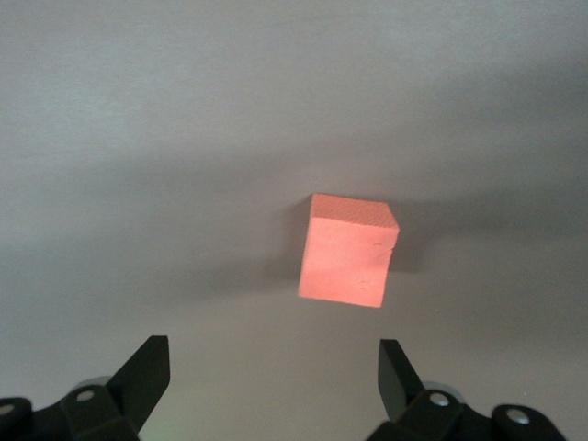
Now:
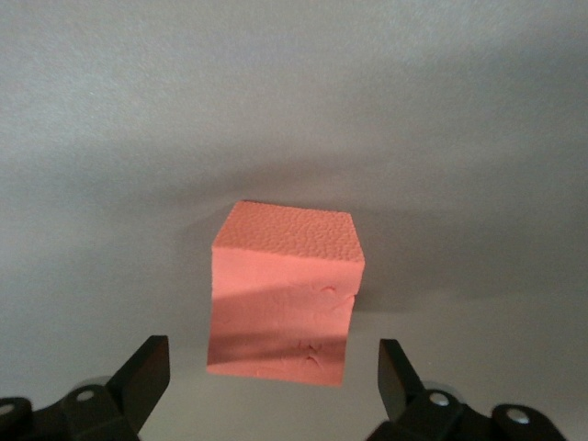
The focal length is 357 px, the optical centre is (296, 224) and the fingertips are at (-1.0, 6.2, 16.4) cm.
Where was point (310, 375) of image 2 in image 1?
[362, 299]
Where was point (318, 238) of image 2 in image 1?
[370, 215]
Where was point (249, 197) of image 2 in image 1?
[321, 191]
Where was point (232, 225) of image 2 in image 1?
[317, 207]
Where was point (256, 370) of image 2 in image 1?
[329, 294]
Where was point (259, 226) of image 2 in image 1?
[333, 208]
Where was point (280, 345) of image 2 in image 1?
[344, 279]
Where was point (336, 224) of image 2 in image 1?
[379, 209]
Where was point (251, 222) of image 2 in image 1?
[328, 206]
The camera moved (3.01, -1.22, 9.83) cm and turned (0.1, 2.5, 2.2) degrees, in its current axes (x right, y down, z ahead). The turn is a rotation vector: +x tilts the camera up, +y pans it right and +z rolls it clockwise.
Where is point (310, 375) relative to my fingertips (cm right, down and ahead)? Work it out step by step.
Same point in image 1: (362, 299)
Lens distortion: small
Without the rotation = (362, 299) rotated by (-0.1, -2.5, -2.2) degrees = (349, 297)
Disparity in y = 297 - 375 = -78 px
Pixels from centre = 297 - 224 = 73 px
Depth = (focal length · move down - pixels from centre · move ahead) / disparity = (357 · (-1.22) - 73 · 9.83) / (-78) = (-435.54 - 717.59) / (-78) = -1153.13 / (-78) = 14.8 cm
Right of the camera = (x - centre x) · depth / focal length = (310 - 296) · 14.8 / 357 = 0.6 cm
Down from the camera = (y - centre y) · depth / focal length = (375 - 224) · 14.8 / 357 = 6.3 cm
Offset = (right, down, depth) - fingertips = (0.6, 6.3, 14.8) - (-1.0, 6.2, 16.4) = (1.6, 0.1, -1.6) cm
If I closed now, would that point be between the fingertips? yes
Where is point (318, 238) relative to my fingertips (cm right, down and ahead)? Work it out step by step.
Same point in image 1: (370, 215)
Lens distortion: small
Without the rotation = (370, 215) rotated by (-0.1, -2.5, -2.2) degrees = (354, 213)
Disparity in x = 354 - 318 = 36 px
Pixels from centre = 354 - 296 = 58 px
Depth = (focal length · move right - pixels from centre · move ahead) / disparity = (357 · 3.01 - 58 · 9.83) / 36 = (1074.57 - 570.14) / 36 = 504.43 / 36 = 14.0 cm
Right of the camera = (x - centre x) · depth / focal length = (318 - 296) · 14.0 / 357 = 0.9 cm
Down from the camera = (y - centre y) · depth / focal length = (238 - 224) · 14.0 / 357 = 0.5 cm
Offset = (right, down, depth) - fingertips = (0.9, 0.5, 14.0) - (-1.0, 6.2, 16.4) = (1.9, -5.7, -2.4) cm
If I closed now, would that point be between the fingertips? no
